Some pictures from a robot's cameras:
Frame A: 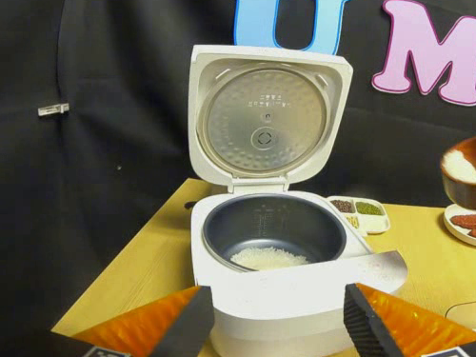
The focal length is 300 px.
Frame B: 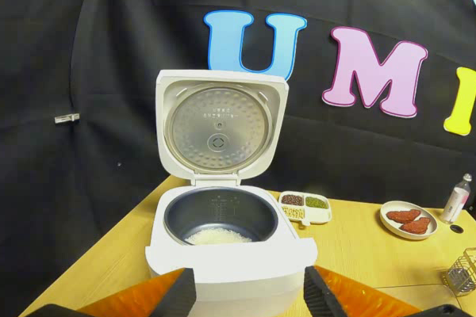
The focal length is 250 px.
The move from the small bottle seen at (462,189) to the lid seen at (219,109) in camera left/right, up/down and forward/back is 734 mm to the left, 217 mm up and 132 mm back.
